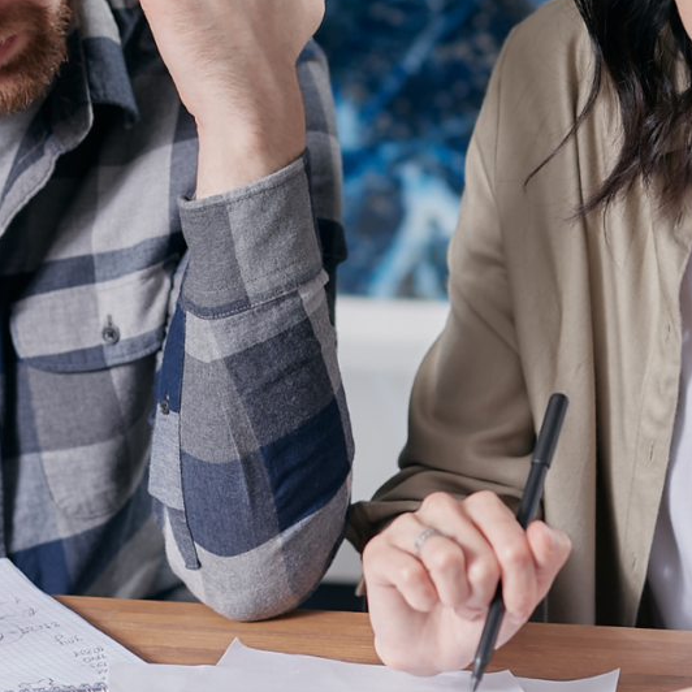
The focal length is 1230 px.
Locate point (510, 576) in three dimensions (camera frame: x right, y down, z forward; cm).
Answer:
(10, 14, 77)

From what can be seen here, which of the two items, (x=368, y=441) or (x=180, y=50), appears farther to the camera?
(x=368, y=441)

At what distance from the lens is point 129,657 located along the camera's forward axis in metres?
0.84

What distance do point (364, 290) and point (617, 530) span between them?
152 centimetres

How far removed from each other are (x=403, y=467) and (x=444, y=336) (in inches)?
5.0

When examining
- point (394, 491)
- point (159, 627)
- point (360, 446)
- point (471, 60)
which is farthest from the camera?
point (471, 60)

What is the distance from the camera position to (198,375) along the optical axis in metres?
0.96

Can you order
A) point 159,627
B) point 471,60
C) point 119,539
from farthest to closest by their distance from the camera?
1. point 471,60
2. point 119,539
3. point 159,627

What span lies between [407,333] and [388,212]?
1.17 ft

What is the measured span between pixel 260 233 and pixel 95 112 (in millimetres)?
338

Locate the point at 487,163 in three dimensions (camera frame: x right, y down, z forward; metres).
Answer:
(0.13, -0.17, 1.13)

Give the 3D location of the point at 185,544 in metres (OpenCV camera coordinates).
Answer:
(-0.13, 0.16, 1.03)

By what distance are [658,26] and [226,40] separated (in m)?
0.41

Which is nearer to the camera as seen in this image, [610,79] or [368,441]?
[610,79]

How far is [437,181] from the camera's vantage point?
2552 mm

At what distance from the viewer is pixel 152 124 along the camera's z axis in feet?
3.86

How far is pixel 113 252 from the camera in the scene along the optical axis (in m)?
1.16

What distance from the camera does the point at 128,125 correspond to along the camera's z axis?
1179 millimetres

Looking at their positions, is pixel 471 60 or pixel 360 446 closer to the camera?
pixel 360 446

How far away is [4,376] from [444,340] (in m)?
0.42

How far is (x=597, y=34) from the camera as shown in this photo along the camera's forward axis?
3.59ft

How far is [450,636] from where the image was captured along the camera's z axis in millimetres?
815

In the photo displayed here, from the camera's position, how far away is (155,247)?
1.14 metres
